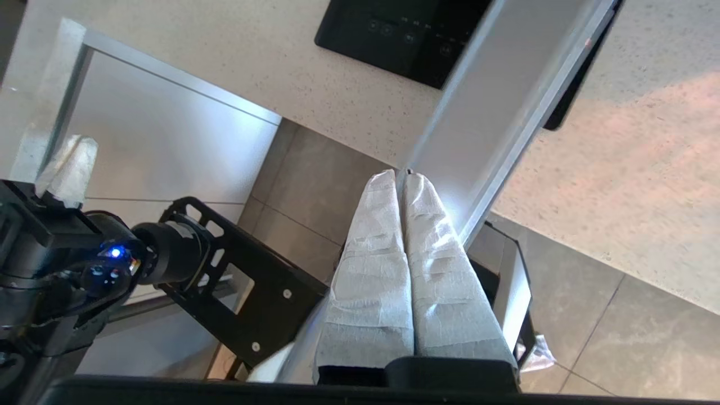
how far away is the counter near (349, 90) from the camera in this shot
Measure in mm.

Around 435 mm

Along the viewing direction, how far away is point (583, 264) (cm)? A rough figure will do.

Around 104 cm

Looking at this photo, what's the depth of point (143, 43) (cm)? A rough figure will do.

Around 56 cm

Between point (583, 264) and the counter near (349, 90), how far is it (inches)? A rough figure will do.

Around 37 in

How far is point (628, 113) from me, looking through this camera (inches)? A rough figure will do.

Around 13 in

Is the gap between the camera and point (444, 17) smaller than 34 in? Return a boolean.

True

